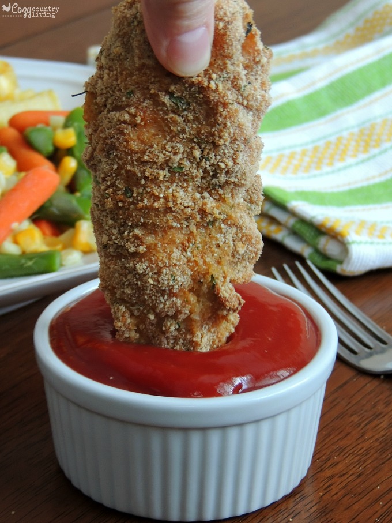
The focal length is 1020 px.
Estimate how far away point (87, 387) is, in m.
0.27
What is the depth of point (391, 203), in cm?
43.8
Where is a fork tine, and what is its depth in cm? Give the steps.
Location: (328, 305)
Edge pixels: (285, 264), (368, 347)
Span in the image = √((368 - 285)² + (347 - 264)²) = 117 px
Real span ≈ 4.3 cm
Distance from the camera = focal length × real span / span in the image = 1020 × 4.3 / 117 = 37.5 cm
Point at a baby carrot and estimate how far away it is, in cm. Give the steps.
Location: (33, 119)
Edge pixels: (8, 124), (68, 112)
Span in the image = √((68 - 8)² + (124 - 112)²) = 61 px
Real span ≈ 2.8 cm
Distance from the camera = focal length × real span / span in the image = 1020 × 2.8 / 61 = 46.8 cm
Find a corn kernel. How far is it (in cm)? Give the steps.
Location: (84, 237)
Edge pixels: (82, 219), (86, 252)
Span in the image = √((86 - 82)² + (252 - 219)²) = 33 px
Real span ≈ 1.3 cm
Distance from the camera = focal length × real span / span in the image = 1020 × 1.3 / 33 = 40.2 cm
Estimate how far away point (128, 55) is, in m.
0.27
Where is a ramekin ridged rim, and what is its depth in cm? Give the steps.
Location: (188, 406)
Edge pixels: (45, 378), (328, 376)
Span in the image = √((328 - 45)² + (378 - 376)²) = 283 px
Real span ≈ 7.5 cm
Distance from the camera = focal length × real span / span in the image = 1020 × 7.5 / 283 = 27.0 cm
